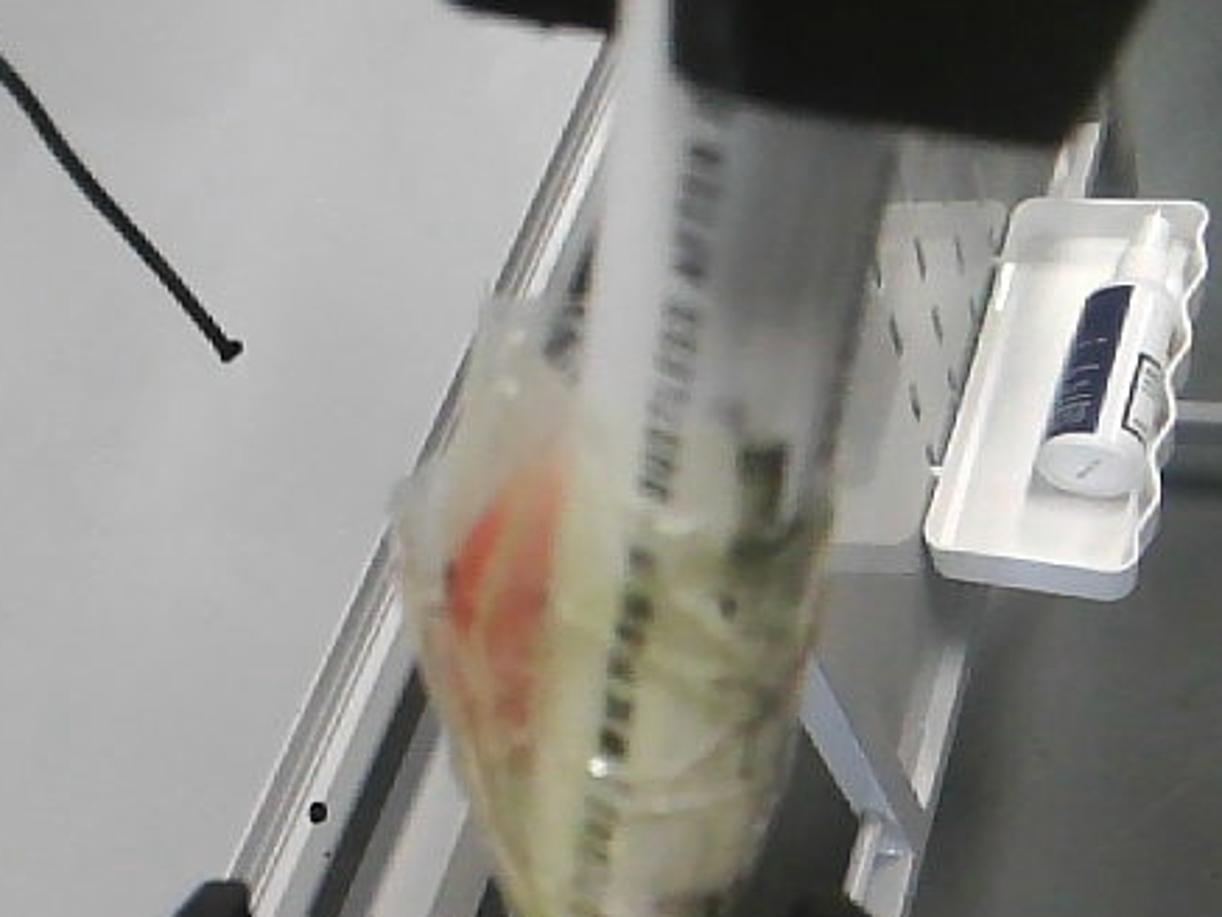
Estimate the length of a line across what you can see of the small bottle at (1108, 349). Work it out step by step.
Physical size ~ 4.1 cm
Endpoints: (1071, 339), (1165, 366)
Apparent size = sqrt((1165 - 1071)**2 + (366 - 339)**2) = 98 px
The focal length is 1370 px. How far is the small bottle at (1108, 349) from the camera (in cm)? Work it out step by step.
Distance from the camera = focal length * physical size / apparent size = 1370 * 4.1 / 98 = 57.3 cm
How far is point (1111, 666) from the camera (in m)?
1.04
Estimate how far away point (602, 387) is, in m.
0.08
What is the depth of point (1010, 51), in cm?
5.9
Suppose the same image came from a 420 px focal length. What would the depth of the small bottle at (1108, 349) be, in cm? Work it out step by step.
Distance from the camera = focal length * physical size / apparent size = 420 * 4.1 / 98 = 17.6 cm
